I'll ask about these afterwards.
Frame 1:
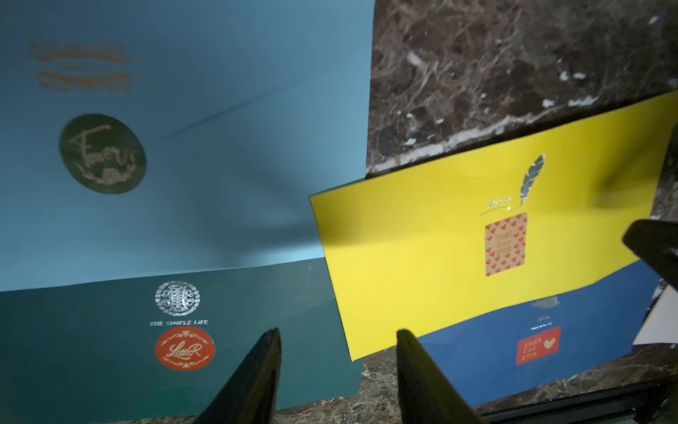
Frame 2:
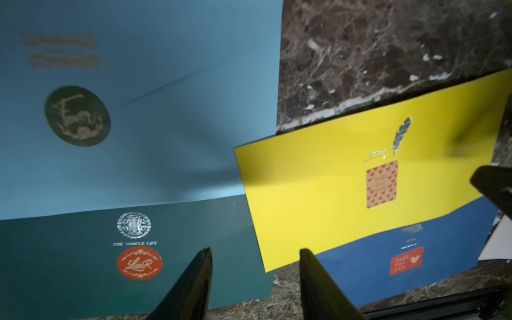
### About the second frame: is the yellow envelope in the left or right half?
Right

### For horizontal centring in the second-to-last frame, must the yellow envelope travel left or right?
Left

